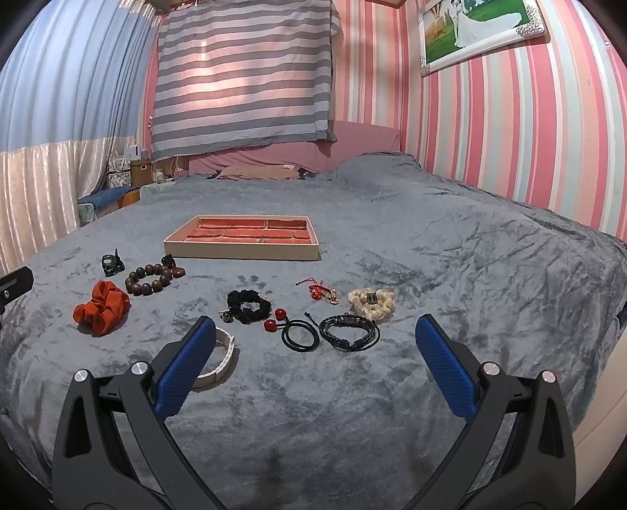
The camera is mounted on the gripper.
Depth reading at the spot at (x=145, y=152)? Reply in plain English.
1.93 m.
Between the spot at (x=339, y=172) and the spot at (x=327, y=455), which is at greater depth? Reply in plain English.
Probably the spot at (x=339, y=172).
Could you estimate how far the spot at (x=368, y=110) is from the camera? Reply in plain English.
I'd estimate 2.08 m.
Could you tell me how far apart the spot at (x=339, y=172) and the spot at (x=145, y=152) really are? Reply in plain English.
Roughly 2.00 m.
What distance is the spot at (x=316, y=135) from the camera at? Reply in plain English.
I'd say 1.93 m.
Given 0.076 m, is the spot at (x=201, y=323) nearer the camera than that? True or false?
false
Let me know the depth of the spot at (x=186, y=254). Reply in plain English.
The depth is 0.46 m.
